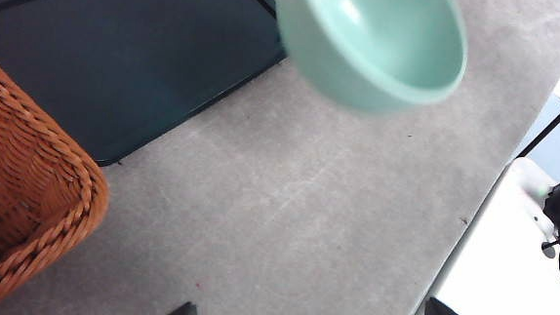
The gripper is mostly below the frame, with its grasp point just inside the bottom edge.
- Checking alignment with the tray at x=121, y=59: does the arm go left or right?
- left
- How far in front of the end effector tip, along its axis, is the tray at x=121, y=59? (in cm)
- 28.3 cm
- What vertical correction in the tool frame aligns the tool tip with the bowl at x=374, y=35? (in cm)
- up 7.5 cm
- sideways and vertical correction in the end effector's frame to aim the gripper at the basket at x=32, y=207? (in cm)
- left 18.2 cm, down 3.1 cm
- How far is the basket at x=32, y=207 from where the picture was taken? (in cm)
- 28.9 cm
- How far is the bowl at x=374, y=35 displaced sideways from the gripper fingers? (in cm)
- right 5.0 cm
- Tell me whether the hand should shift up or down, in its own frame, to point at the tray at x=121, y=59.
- up
